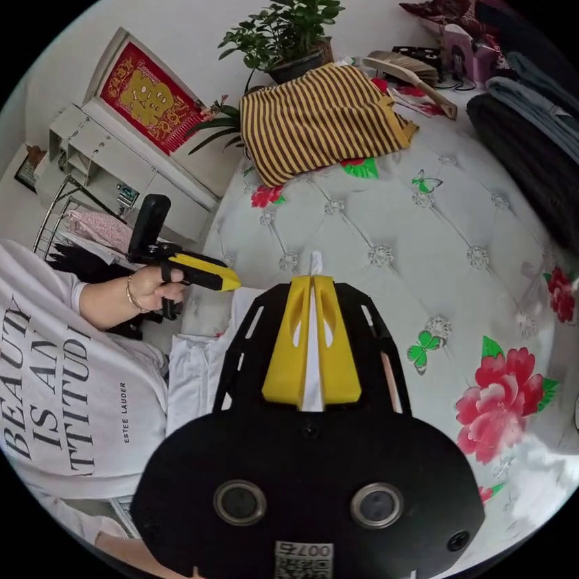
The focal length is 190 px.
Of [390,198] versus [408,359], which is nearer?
[408,359]

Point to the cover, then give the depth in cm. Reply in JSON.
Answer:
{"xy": [412, 234], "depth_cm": 21.6}

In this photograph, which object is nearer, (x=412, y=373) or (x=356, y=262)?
(x=412, y=373)

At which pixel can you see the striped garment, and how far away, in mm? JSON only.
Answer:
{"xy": [316, 121], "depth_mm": 263}

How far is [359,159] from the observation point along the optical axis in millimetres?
288

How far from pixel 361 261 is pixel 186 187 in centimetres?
218.8

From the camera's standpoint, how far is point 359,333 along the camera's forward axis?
0.078 m

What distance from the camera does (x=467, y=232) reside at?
7.05 inches

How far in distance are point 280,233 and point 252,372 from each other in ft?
0.916

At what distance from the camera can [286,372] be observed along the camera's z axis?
0.067 meters

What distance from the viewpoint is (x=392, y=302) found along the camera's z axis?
0.208 metres

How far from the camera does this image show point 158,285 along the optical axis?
0.228 metres

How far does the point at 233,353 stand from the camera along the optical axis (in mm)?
75

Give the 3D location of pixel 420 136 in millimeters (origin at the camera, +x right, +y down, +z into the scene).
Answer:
(250, -296, 243)

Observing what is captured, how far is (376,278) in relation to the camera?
0.225 metres

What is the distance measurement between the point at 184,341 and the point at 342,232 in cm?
34.8

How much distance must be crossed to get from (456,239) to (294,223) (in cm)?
24.6

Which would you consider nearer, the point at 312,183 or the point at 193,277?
the point at 193,277

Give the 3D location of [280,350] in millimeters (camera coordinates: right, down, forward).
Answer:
(-4, 24, 75)

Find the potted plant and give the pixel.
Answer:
[286,25]
